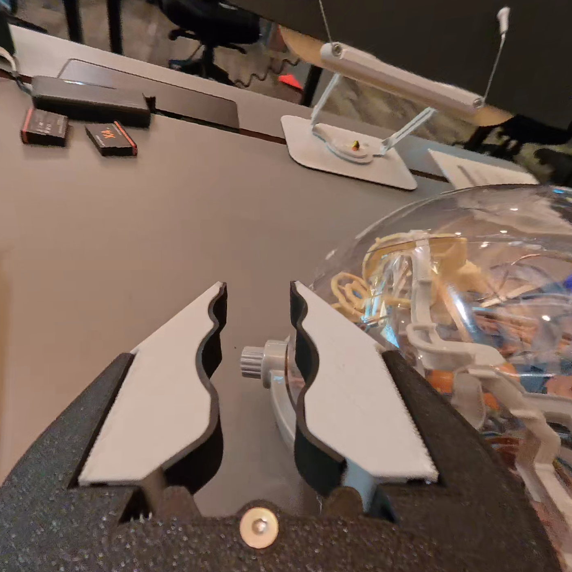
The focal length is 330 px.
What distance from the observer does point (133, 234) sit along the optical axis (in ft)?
1.027

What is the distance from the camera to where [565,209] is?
0.573 ft

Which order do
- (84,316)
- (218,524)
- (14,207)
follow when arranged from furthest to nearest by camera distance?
(14,207) → (84,316) → (218,524)

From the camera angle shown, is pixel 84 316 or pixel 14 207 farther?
pixel 14 207

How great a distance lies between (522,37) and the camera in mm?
446

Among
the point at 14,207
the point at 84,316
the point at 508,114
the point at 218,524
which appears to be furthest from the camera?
the point at 508,114

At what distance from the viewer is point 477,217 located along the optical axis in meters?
0.175

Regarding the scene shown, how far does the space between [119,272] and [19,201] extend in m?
0.121

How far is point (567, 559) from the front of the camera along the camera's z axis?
0.376 ft

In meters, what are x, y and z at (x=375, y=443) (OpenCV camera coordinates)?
(0.018, 0.034, 0.068)

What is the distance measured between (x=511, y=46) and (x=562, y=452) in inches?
19.66

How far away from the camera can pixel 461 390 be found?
132 mm

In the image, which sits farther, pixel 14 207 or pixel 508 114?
pixel 508 114

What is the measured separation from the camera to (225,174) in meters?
0.436

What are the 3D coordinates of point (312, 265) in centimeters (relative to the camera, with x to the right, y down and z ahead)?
(2.5, -2.0, 37.1)

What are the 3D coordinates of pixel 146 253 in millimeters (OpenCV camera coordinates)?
(-133, -28, 302)

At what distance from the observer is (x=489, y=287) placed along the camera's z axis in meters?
0.152

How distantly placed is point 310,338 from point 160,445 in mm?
52

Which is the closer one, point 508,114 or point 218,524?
point 218,524

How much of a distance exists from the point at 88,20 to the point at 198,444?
3497mm

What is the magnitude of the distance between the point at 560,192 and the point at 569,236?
0.103 feet

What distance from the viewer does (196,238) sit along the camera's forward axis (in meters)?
0.339

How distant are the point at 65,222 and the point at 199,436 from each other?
30.9 centimetres
